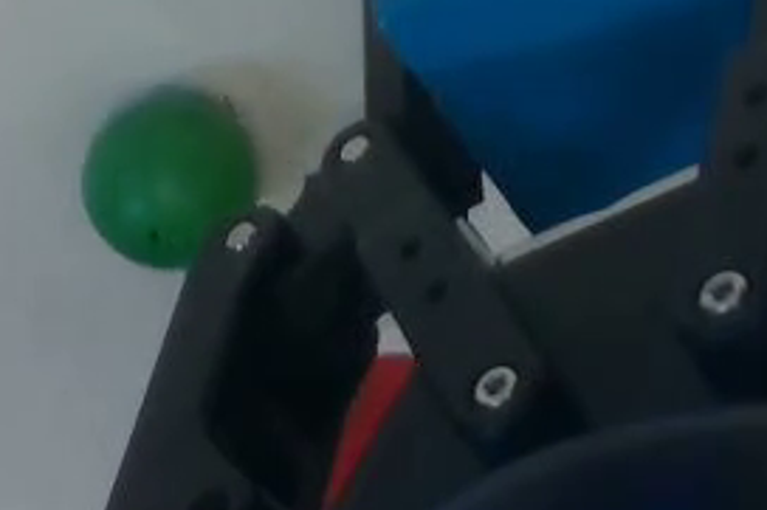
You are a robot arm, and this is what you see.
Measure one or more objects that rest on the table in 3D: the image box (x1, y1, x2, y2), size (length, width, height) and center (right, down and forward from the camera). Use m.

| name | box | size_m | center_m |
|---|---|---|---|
| green ball | [82, 87, 257, 268] | [0.038, 0.032, 0.042] | [-0.052, -0.025, 0.417] |

